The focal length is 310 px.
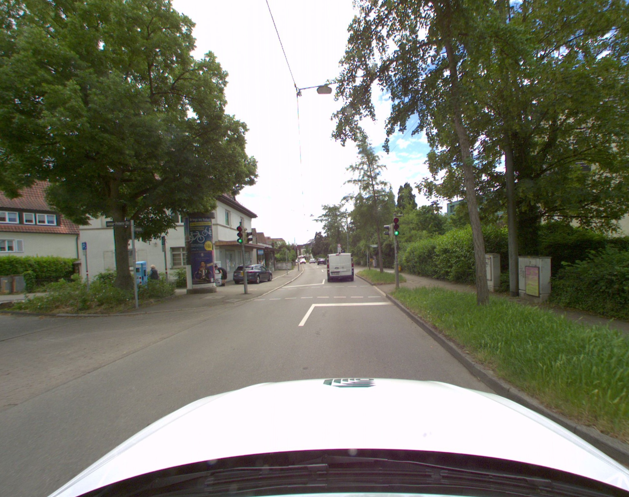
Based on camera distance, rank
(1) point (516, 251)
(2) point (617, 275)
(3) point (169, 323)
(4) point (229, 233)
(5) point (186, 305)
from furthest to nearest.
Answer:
(4) point (229, 233) > (5) point (186, 305) > (1) point (516, 251) > (3) point (169, 323) > (2) point (617, 275)

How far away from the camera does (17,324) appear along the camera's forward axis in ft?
32.0

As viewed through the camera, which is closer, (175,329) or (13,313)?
(175,329)

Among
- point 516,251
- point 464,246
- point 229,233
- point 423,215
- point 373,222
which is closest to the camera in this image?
point 516,251

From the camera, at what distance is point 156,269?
1931cm

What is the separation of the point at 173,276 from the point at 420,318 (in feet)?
69.0

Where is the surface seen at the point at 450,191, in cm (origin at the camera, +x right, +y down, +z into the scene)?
(440, -179, 957)

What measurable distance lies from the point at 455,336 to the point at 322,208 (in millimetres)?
53392

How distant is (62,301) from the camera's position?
12.1 meters

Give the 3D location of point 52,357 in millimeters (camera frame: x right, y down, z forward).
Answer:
(-4701, 1965, 6051)

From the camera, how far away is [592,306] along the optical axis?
6972 mm

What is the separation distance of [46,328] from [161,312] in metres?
2.71

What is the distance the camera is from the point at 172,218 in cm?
1415

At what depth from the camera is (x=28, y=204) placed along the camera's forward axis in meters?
35.1

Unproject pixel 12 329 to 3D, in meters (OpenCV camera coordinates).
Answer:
(-7.98, 2.15, 9.04)

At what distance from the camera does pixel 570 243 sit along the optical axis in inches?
430

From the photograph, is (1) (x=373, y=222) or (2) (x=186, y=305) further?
(1) (x=373, y=222)

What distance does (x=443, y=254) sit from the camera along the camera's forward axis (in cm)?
1588

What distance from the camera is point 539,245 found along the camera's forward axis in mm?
12097

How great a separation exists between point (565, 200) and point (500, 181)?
8.32ft

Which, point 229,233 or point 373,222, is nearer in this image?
point 373,222

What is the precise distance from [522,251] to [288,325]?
8961 mm

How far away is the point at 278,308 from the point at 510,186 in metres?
8.79
